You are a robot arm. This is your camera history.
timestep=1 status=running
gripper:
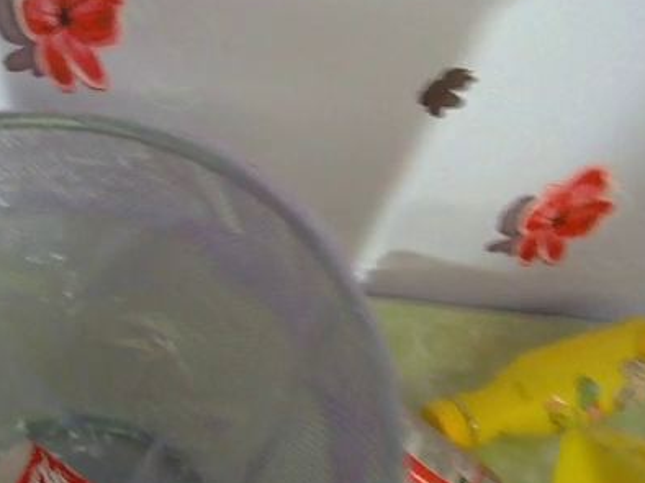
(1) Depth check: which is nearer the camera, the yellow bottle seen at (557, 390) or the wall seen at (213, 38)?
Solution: The wall.
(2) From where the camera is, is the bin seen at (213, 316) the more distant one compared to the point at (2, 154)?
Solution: Yes.
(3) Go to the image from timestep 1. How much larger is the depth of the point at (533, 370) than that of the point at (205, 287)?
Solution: Around 8.2 in.
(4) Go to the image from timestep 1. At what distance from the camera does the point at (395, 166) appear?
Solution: Around 20.2 in.
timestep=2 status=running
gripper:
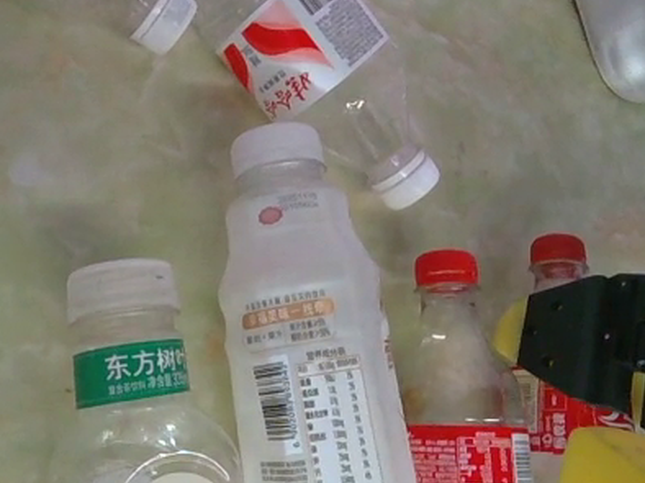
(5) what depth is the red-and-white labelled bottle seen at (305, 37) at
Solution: Around 11.1 in.
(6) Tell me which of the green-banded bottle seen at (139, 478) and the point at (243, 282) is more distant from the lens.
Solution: The point at (243, 282).
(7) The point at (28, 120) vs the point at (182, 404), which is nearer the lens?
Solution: The point at (182, 404).
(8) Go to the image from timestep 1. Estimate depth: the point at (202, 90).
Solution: Around 17.7 in.
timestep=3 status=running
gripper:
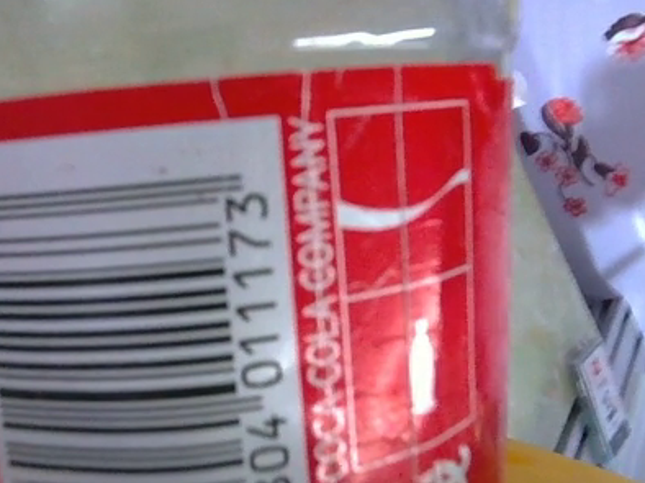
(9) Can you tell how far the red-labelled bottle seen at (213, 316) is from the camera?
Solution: Around 1.9 in.
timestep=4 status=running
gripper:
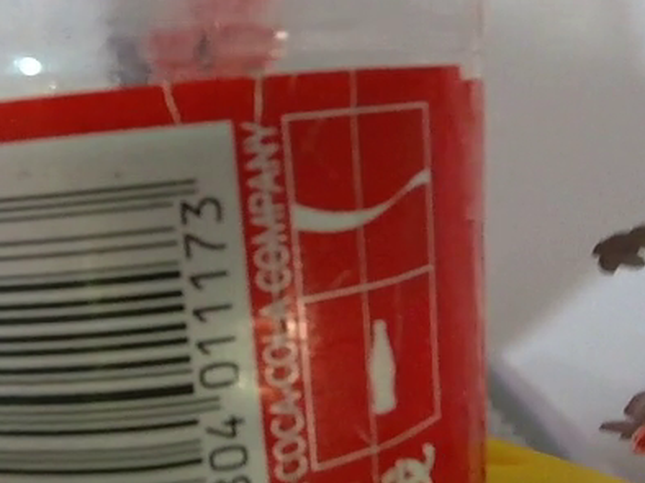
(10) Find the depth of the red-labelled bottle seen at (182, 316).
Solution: Around 2.0 in.
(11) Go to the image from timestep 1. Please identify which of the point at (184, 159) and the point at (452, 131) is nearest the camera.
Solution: The point at (184, 159).
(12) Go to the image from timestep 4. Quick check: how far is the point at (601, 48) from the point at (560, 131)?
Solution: Around 1.9 in.
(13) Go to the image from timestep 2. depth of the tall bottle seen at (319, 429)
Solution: Around 9.3 in.
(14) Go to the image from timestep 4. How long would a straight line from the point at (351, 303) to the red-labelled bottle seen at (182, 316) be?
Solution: Around 0.6 in.
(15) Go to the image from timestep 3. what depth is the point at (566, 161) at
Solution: Around 24.5 in.
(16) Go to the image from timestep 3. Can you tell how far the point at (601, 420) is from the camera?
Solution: Around 21.4 in.
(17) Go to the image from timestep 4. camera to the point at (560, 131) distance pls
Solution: Around 13.5 in.
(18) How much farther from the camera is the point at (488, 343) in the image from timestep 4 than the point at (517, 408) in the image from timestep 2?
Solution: 5.6 in.
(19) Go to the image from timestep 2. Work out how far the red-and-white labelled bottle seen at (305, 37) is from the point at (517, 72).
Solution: Around 9.8 in.
